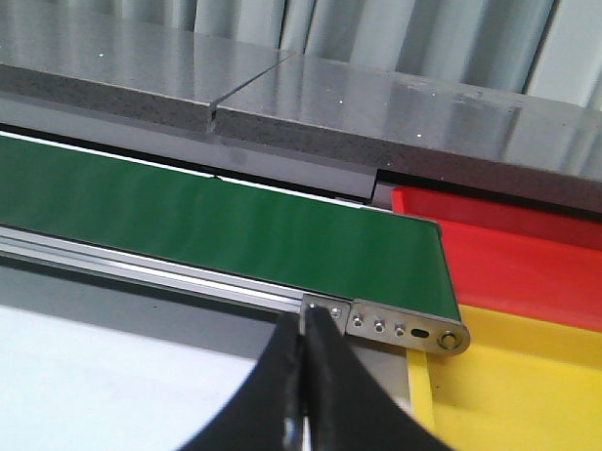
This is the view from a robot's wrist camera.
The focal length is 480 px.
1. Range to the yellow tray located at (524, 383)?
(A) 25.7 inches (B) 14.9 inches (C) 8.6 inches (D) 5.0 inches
(B) 14.9 inches
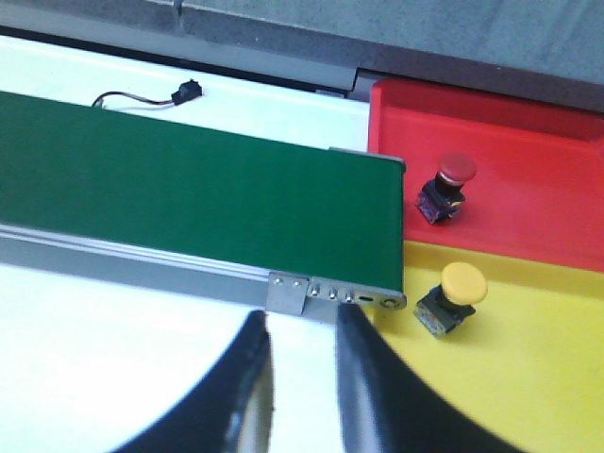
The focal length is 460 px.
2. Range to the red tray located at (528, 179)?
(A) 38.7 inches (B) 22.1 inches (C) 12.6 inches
(B) 22.1 inches
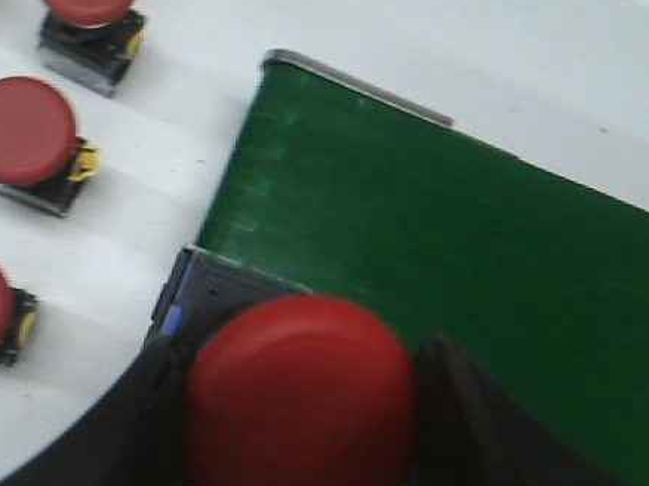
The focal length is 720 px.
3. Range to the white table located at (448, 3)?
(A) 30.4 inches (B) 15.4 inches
(B) 15.4 inches
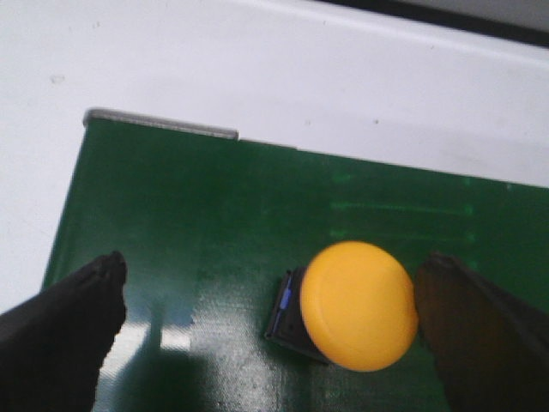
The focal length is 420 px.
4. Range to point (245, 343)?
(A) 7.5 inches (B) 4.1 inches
(A) 7.5 inches
